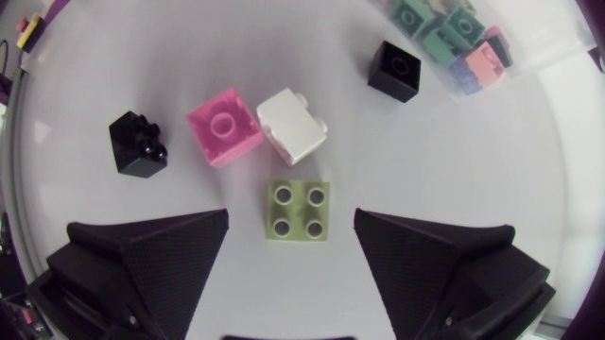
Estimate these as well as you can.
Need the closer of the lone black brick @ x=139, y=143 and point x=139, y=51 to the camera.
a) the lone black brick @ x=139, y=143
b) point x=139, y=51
a
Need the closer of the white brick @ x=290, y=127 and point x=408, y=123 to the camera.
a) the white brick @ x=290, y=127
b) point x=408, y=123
a
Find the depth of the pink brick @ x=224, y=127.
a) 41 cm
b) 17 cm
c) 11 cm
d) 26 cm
c
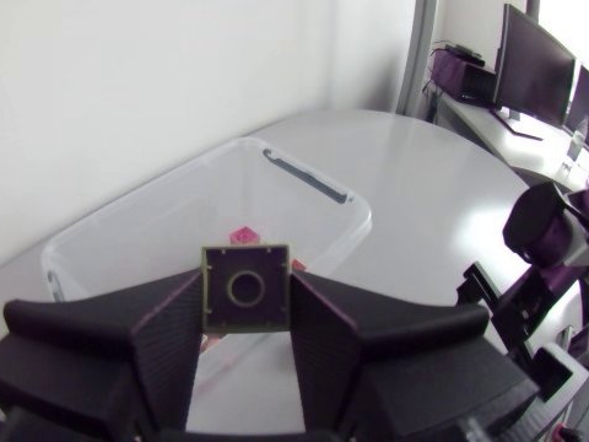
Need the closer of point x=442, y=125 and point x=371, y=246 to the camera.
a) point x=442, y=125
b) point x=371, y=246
b
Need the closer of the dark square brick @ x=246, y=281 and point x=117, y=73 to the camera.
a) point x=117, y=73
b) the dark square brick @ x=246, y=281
b
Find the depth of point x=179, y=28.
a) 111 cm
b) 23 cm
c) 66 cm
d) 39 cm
d
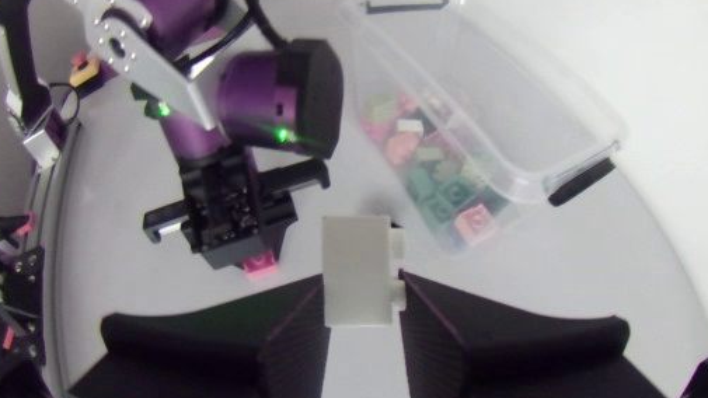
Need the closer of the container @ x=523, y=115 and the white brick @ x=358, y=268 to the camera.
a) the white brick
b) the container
a
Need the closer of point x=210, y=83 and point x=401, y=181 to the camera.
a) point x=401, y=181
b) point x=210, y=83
b
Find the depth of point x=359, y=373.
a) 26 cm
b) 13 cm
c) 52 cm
a
